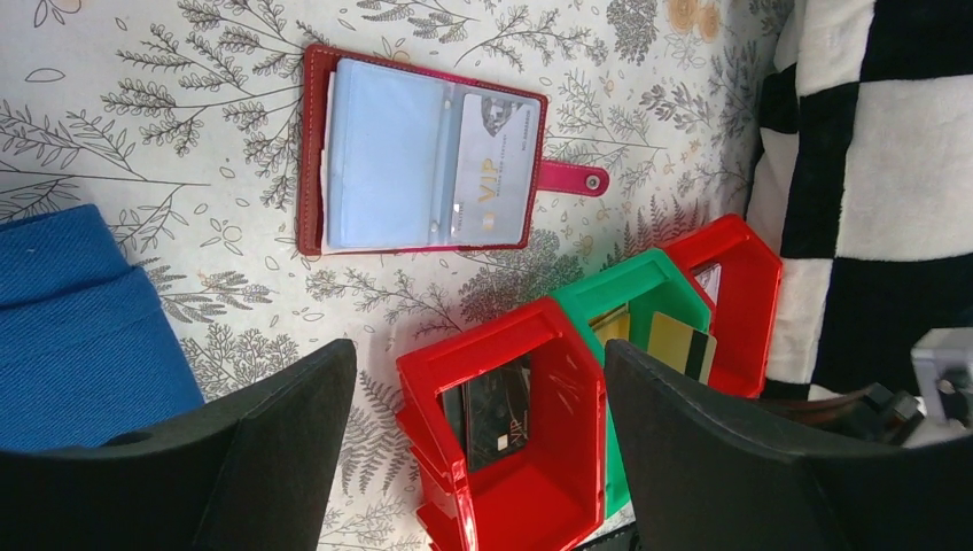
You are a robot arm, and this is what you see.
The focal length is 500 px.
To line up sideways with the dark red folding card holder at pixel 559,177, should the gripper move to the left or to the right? right
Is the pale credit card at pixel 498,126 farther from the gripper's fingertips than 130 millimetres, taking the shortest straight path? yes
